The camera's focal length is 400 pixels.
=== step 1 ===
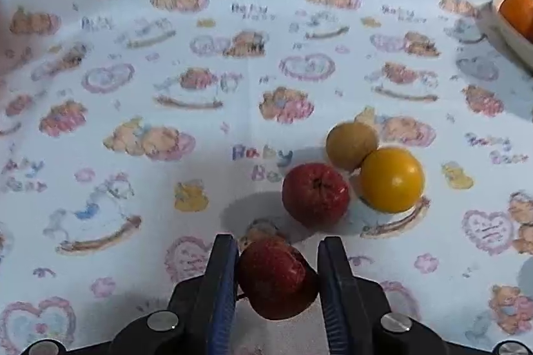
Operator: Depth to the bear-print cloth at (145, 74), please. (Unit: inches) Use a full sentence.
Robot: Relative to the camera, the bear-print cloth at (145, 74) sits at a depth of 9.6 inches.
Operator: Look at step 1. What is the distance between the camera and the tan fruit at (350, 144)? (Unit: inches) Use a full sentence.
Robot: The tan fruit at (350, 144) sits 6.9 inches from the camera.
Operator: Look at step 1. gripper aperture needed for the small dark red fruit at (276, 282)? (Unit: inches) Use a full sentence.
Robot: The real width of the small dark red fruit at (276, 282) is roughly 0.8 inches.
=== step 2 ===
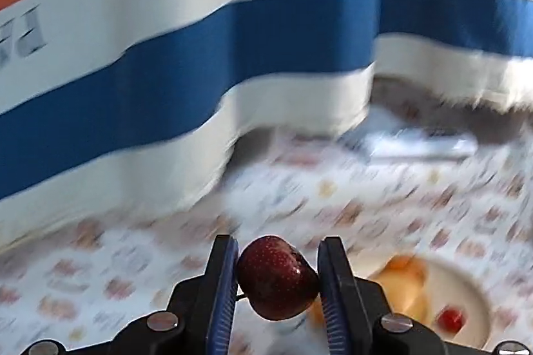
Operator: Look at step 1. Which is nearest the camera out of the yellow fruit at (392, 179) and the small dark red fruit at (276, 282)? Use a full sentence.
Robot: Measured from the camera, the closer of the yellow fruit at (392, 179) and the small dark red fruit at (276, 282) is the small dark red fruit.
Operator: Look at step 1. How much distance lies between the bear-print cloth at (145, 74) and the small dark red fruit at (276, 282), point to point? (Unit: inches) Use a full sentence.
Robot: A straight line from the bear-print cloth at (145, 74) to the small dark red fruit at (276, 282) would be 7.2 inches long.
